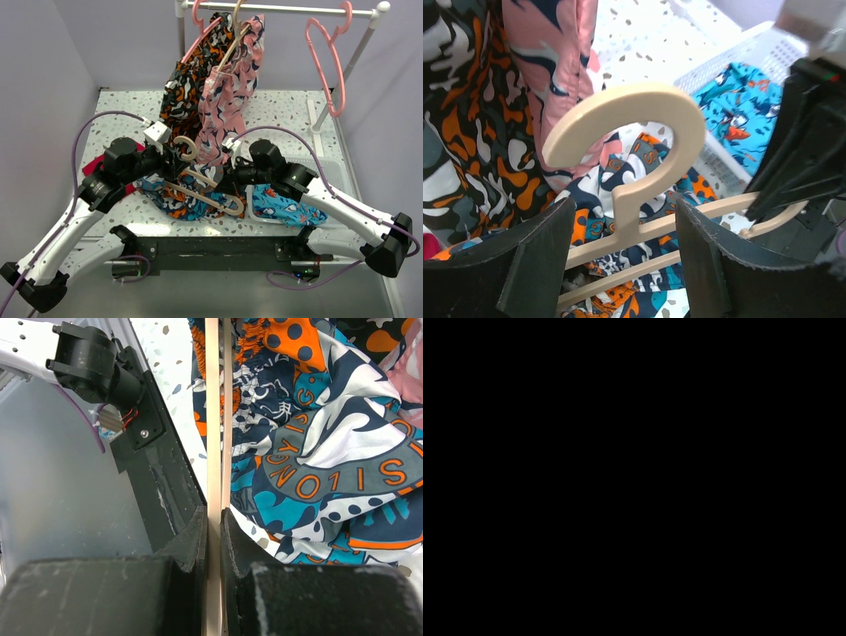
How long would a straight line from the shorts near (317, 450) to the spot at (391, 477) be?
5.7 cm.
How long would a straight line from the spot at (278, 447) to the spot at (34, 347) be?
31.8 cm.
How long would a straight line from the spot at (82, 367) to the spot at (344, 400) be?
31.3 cm.
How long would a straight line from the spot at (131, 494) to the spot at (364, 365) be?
36.9 cm.
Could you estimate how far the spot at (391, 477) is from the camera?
19.2 cm.
